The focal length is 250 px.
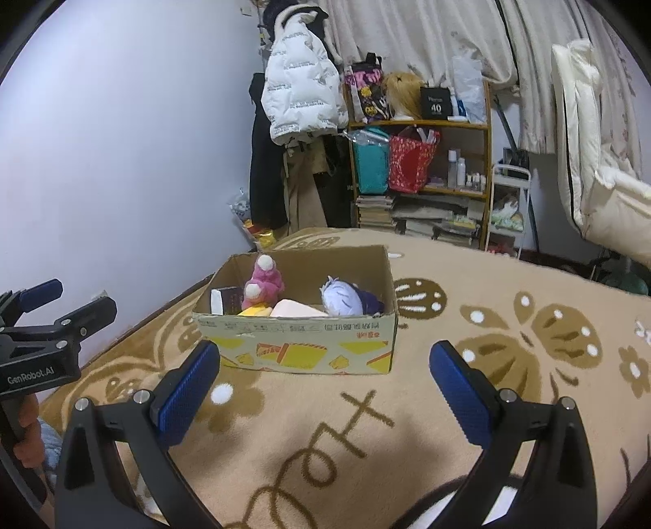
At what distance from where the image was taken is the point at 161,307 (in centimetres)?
109.7

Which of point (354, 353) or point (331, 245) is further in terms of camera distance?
point (331, 245)

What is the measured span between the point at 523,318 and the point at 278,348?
0.393 metres

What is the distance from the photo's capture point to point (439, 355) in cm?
9.4

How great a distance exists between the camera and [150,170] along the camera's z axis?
0.891 m

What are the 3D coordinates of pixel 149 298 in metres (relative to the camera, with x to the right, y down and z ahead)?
(-0.879, 0.142, 1.030)

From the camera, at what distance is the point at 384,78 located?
0.945 meters

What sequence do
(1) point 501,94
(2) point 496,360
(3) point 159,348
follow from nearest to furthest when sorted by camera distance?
(2) point 496,360 → (3) point 159,348 → (1) point 501,94

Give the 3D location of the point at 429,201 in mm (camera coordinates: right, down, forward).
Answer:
(534, -349, 1167)

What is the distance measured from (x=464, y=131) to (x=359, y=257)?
3.815 feet

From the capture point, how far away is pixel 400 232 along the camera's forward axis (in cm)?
130.1

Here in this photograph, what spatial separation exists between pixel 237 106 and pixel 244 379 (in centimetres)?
142.4

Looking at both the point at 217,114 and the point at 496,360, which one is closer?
the point at 496,360

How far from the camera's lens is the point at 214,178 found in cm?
118.6

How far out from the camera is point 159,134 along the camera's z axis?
867 millimetres

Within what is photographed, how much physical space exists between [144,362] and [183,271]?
3.093 feet

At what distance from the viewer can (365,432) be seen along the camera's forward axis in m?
0.232
